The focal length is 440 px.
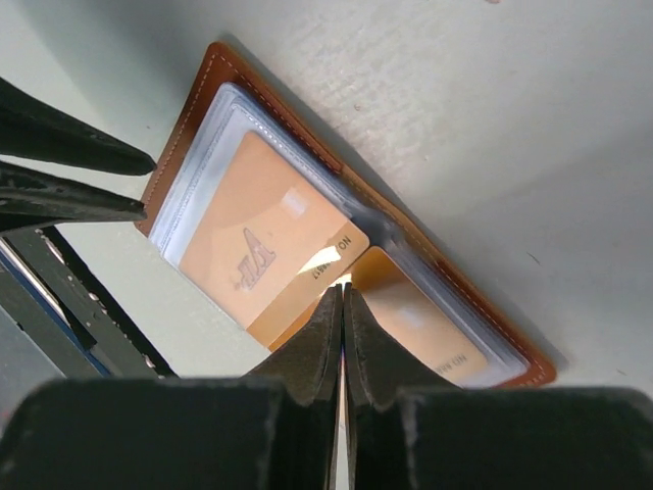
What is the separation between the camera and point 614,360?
13.5cm

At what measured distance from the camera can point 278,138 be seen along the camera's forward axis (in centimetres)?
14.3

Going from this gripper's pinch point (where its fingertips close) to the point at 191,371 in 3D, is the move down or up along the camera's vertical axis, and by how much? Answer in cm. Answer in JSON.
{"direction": "down", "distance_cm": 5.9}

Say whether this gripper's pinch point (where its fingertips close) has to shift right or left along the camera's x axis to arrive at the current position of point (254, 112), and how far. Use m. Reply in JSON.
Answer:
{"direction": "left", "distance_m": 0.028}

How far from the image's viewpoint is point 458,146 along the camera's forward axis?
0.124 meters

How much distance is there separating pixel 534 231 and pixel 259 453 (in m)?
0.118

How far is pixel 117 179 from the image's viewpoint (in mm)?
200

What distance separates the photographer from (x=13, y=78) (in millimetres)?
201

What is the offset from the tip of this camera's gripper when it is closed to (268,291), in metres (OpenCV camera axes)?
(-0.028, 0.001, 0.026)

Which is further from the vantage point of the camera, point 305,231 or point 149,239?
point 149,239

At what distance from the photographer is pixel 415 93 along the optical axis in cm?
12.2

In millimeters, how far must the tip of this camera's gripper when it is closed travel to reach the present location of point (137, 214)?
76

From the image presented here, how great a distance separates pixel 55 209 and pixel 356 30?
4.37 inches

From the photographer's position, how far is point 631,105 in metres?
0.100

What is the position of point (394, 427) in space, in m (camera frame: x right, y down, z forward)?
(0.006, 0.016, 0.037)

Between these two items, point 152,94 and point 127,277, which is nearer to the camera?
point 152,94

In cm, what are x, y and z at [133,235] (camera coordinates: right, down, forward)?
(-9.5, -0.5, 22.1)

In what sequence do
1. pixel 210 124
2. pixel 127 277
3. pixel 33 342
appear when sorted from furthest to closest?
pixel 33 342 > pixel 127 277 > pixel 210 124

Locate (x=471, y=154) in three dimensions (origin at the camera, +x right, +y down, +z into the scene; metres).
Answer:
(0.042, -0.026, 0.124)

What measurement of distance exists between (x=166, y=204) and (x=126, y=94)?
0.148 ft

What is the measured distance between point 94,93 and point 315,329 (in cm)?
14.6

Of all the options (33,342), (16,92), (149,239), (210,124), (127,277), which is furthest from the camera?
(33,342)

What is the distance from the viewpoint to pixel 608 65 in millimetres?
98

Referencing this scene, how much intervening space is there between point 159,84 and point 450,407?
165 millimetres

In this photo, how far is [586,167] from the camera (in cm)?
11.1

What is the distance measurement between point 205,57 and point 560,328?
0.146m

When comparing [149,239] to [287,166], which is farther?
[149,239]
